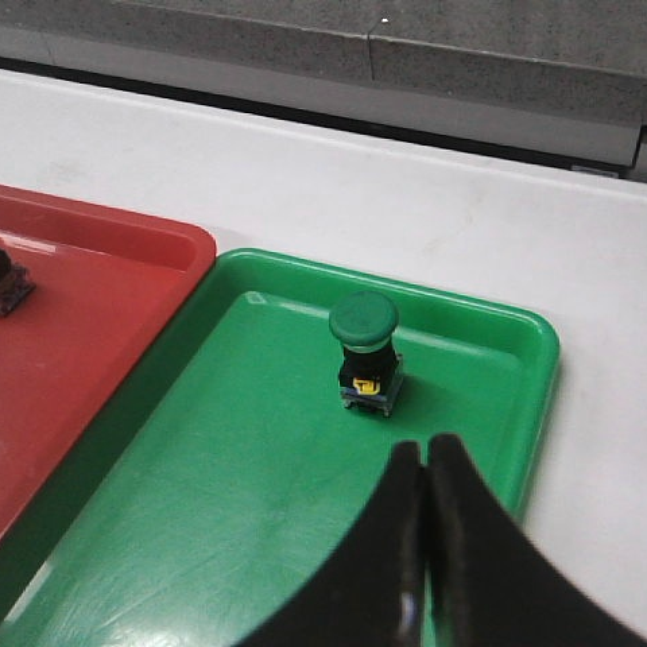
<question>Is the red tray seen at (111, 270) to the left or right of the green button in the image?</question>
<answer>left</answer>
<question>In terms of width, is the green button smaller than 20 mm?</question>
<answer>no</answer>
